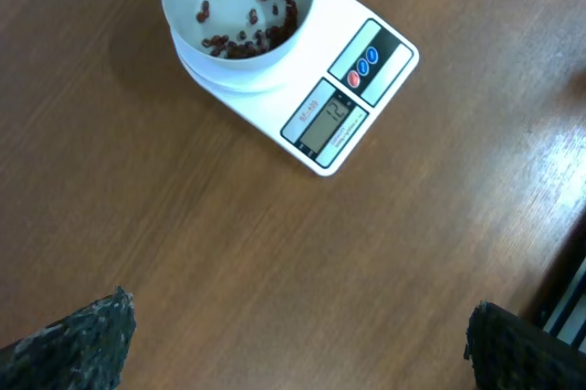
pre-approach TCP alignment for the blue button at [370, 53] - right: 6 centimetres and up: 4 centimetres
the display at [317, 135] sideways distance from gripper - right: 1 centimetre
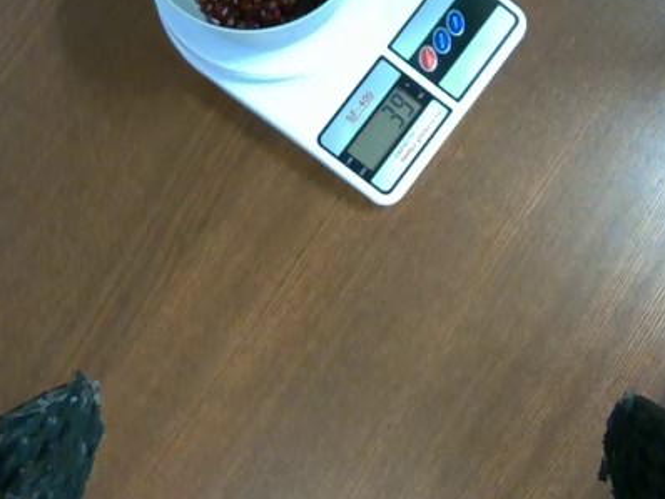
pre-approach TCP alignment for the blue button at [455, 19] - right: 6 centimetres and up: 4 centimetres
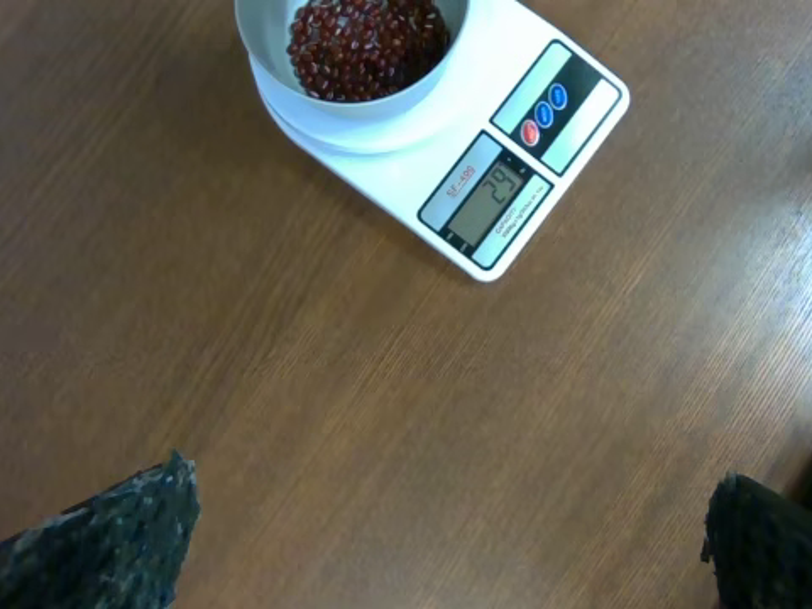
pre-approach TCP alignment for the bowl at [269, 44] - left: 11 centimetres and up: 7 centimetres
